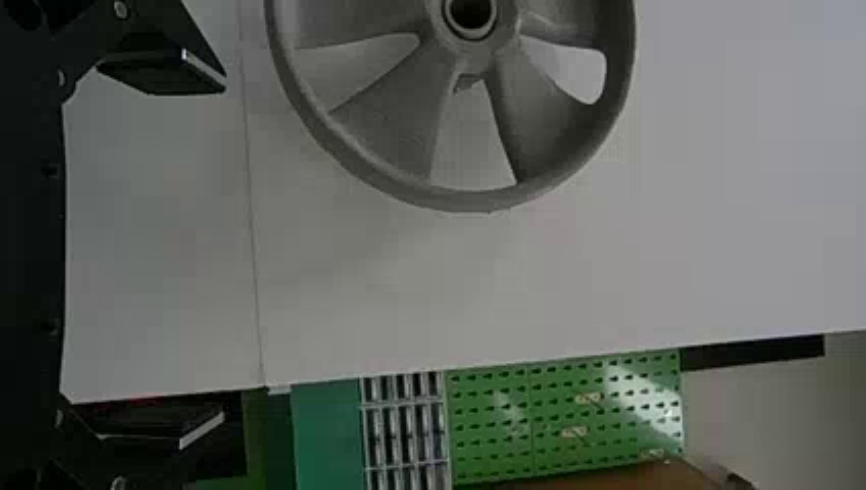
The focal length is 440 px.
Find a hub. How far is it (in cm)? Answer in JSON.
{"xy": [476, 23], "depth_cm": 32.8}
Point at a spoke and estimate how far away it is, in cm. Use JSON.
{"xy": [335, 23], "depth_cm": 32.5}
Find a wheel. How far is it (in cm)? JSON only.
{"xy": [376, 133], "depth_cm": 32.5}
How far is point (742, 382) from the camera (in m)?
1.517
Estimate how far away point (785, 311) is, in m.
0.469
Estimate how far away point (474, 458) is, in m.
1.317
